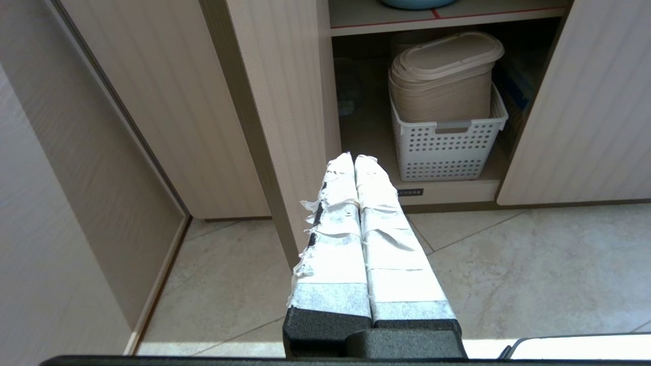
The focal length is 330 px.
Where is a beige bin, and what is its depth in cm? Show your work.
Location: (439, 74)
Opposite edges: (389, 80), (491, 74)
Span in pixels = √((491 − 389)² + (80 − 74)²) = 102 px
Actual span ≈ 22.2 cm
Distance from the camera = focal length × actual span ÷ span in pixels = 330 × 22.2 ÷ 102 = 71.8 cm
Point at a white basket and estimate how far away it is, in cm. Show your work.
Location: (441, 148)
Opposite edges: (396, 145), (502, 128)
Span in pixels = √((502 − 396)² + (145 − 128)²) = 107 px
Actual span ≈ 24.5 cm
Distance from the camera = focal length × actual span ÷ span in pixels = 330 × 24.5 ÷ 107 = 75.6 cm
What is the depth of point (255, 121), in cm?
22.0
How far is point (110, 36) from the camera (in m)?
0.588
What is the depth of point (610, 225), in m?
0.826
